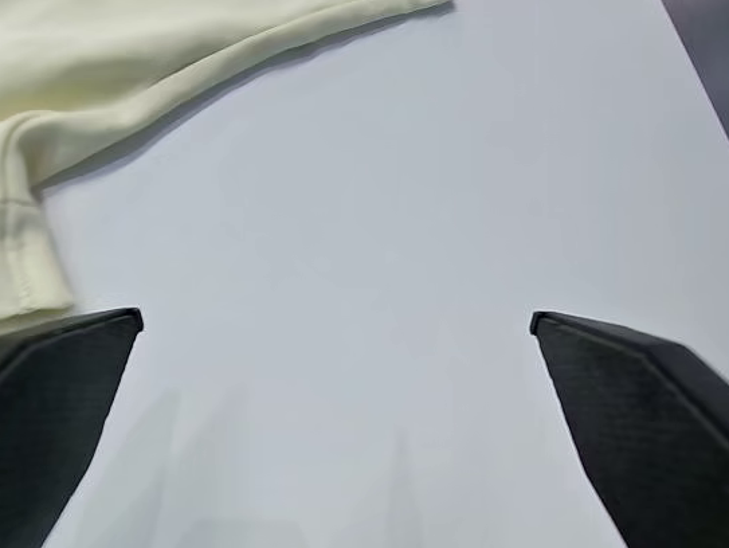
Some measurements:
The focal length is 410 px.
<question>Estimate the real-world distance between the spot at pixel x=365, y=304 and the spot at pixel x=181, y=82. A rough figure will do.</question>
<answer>12 centimeters</answer>
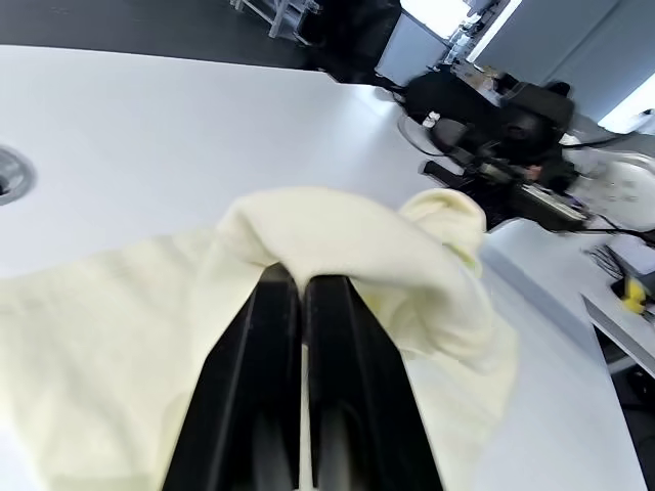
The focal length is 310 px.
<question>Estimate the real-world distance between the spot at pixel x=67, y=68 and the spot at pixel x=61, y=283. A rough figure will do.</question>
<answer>28 centimeters</answer>
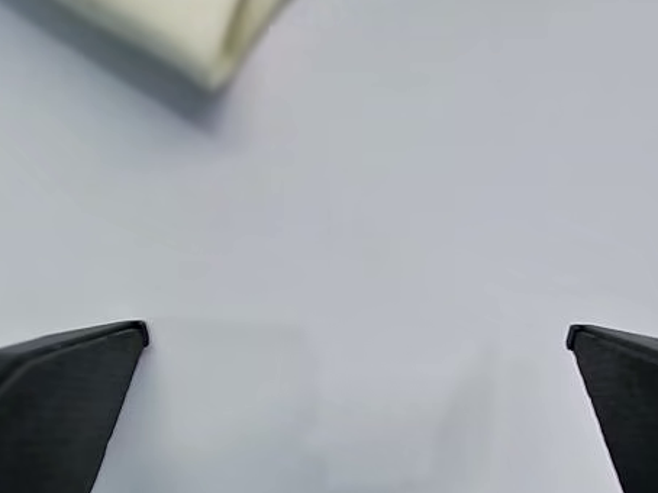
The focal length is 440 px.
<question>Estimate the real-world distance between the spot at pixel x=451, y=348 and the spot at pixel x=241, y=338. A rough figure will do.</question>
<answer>6 centimeters</answer>
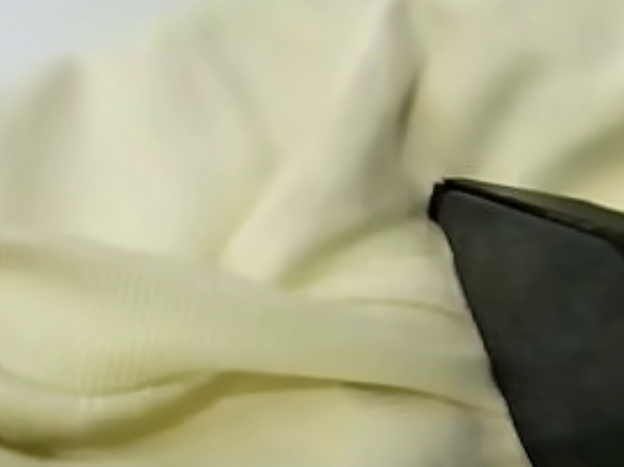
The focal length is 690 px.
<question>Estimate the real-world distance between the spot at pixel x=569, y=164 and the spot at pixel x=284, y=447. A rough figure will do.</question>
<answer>6 centimeters</answer>
